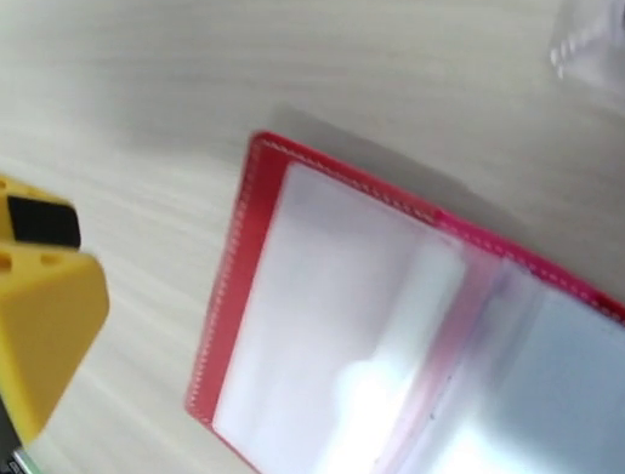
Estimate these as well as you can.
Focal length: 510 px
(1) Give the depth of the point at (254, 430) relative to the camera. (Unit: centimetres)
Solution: Approximately 15.5 cm.
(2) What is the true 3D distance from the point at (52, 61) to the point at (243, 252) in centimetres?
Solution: Approximately 17.6 cm.
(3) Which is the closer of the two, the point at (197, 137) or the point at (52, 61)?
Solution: The point at (197, 137).
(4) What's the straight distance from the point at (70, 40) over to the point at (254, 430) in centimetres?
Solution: Approximately 20.6 cm.
